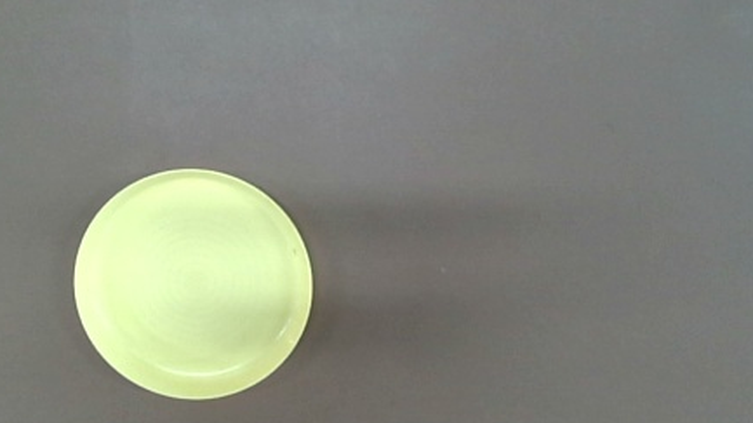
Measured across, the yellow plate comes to 186 mm.
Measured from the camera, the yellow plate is 537 mm away.
